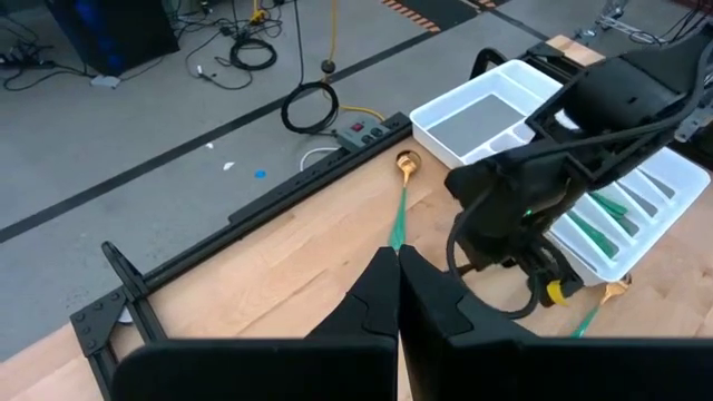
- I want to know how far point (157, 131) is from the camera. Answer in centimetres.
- about 181.3 centimetres
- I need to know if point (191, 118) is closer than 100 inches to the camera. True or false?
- true
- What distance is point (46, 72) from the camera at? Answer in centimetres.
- about 206.7 centimetres
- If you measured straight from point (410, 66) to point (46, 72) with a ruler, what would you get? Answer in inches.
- about 83.7 inches
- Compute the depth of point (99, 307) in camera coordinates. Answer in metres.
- about 0.425 metres
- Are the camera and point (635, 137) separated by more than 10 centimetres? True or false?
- true
